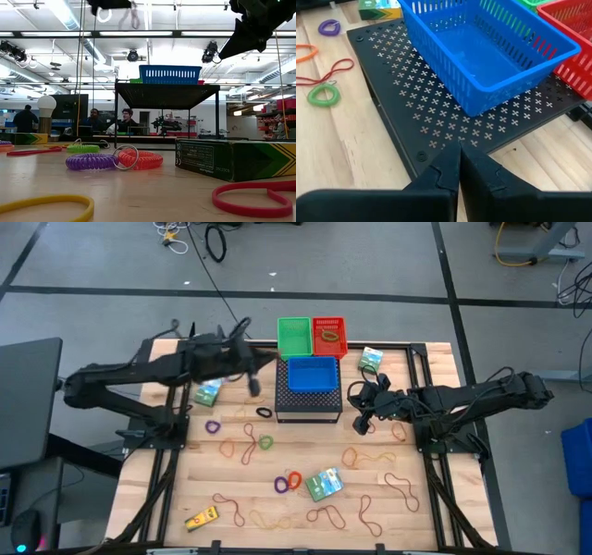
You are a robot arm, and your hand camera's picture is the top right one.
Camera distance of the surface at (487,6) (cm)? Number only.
25.1
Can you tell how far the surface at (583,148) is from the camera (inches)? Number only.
13.7
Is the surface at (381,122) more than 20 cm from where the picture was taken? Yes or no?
Yes.
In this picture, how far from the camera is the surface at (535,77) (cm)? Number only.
18.3
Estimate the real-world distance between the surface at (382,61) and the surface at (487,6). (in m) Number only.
0.140
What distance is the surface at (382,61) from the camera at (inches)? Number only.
9.3
